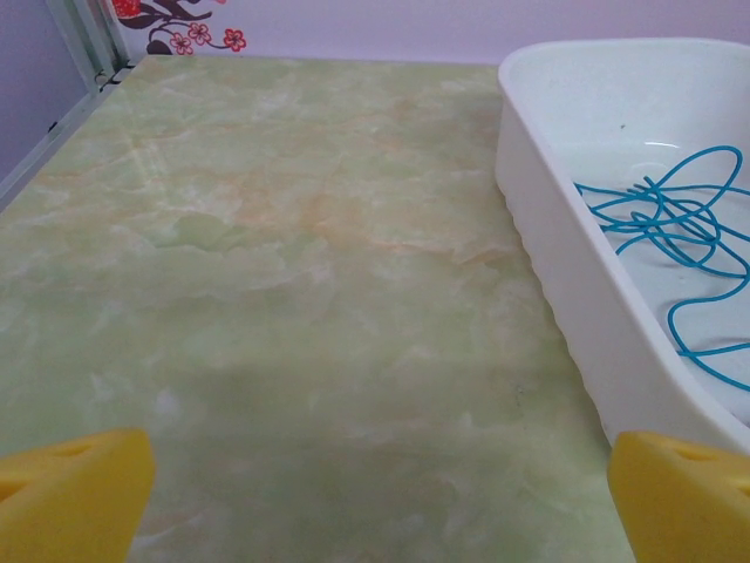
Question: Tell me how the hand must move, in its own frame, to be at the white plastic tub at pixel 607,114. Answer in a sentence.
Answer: You'd move 134mm to the right, 26mm up and 223mm forward.

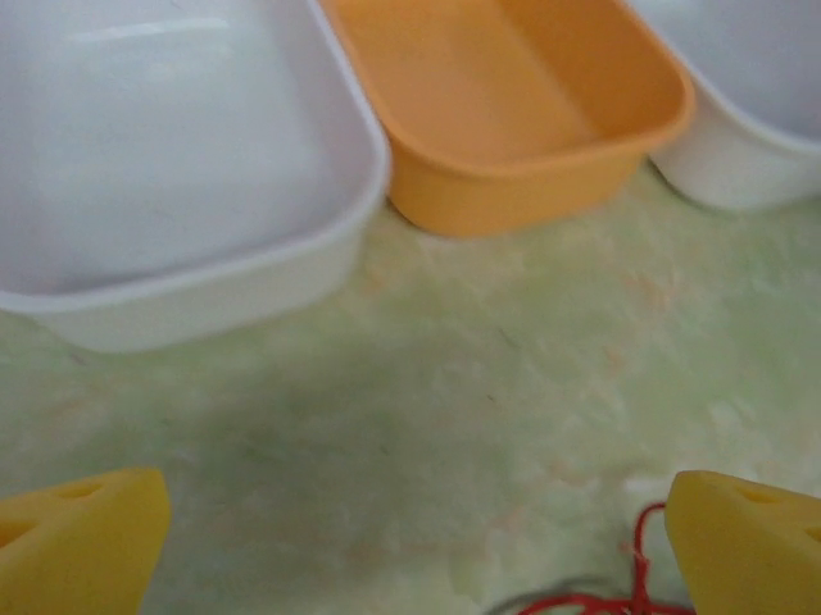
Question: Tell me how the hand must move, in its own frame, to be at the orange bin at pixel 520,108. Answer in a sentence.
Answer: You'd move 63mm to the right, 27mm up and 272mm forward.

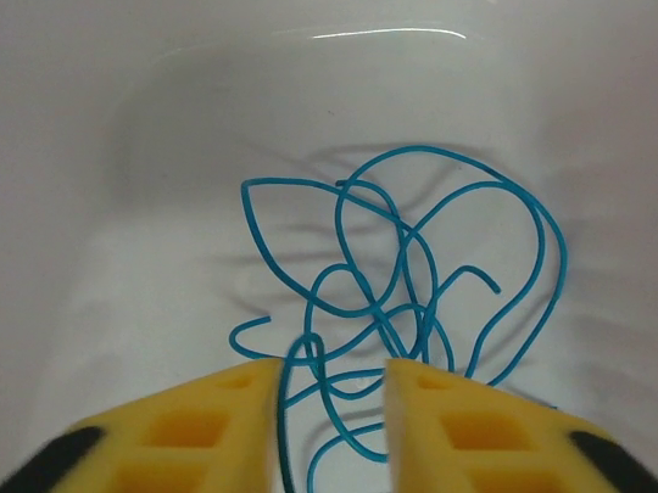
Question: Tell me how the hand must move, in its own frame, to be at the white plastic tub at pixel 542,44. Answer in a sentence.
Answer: You'd move 59mm to the right, 46mm up and 74mm forward.

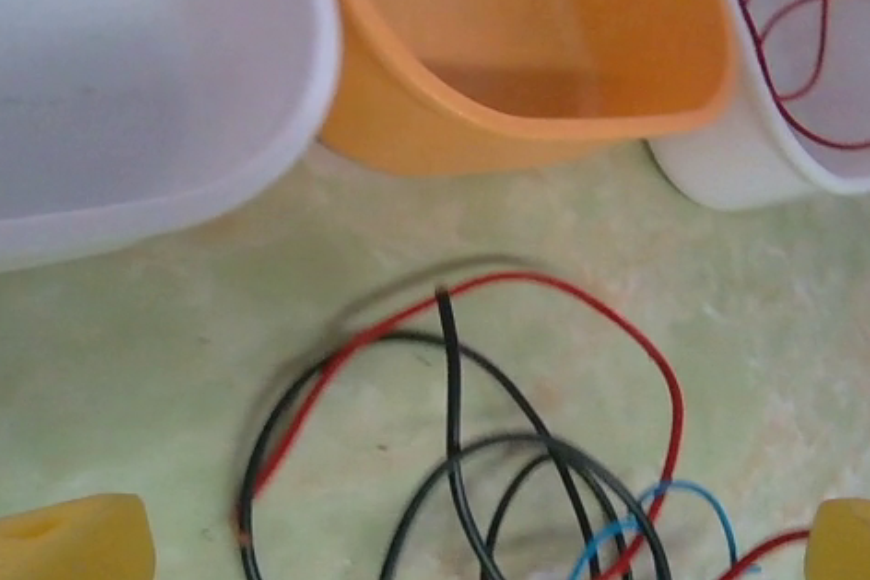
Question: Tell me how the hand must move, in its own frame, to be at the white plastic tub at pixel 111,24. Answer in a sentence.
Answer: You'd move 99mm to the left, 35mm up and 127mm forward.

